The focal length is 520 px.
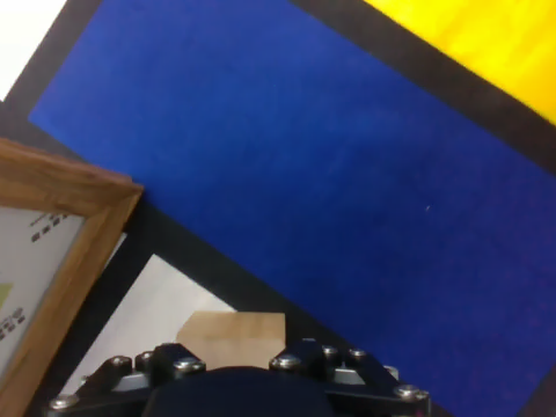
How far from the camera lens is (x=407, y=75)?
1.094 ft

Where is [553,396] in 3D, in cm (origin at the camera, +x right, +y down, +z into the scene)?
(17.1, 11.7, 33.9)

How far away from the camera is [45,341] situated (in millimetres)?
326

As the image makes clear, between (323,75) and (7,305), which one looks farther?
(323,75)

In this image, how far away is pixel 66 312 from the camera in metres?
0.328

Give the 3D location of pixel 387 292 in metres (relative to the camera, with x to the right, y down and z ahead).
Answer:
(0.069, 0.053, 0.338)

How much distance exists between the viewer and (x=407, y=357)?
0.339m

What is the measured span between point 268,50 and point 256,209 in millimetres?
102

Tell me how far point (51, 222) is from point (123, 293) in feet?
0.262

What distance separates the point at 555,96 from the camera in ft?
1.090

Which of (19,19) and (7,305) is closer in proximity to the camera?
(7,305)

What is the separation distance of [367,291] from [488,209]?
0.296 ft

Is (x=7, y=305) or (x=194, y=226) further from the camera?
(x=194, y=226)

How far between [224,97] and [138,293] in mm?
140

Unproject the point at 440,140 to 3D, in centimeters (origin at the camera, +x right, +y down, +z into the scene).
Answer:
(10.1, -4.2, 33.5)

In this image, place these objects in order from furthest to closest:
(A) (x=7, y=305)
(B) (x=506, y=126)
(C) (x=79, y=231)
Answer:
(B) (x=506, y=126) > (C) (x=79, y=231) > (A) (x=7, y=305)

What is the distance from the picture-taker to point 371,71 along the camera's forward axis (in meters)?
0.334

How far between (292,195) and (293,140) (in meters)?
0.035

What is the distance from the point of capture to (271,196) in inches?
13.29

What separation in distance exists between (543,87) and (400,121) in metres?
0.088

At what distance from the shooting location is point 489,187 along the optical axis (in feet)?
1.099

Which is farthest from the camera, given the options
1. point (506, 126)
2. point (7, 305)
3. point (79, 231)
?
point (506, 126)

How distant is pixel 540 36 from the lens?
1.086ft
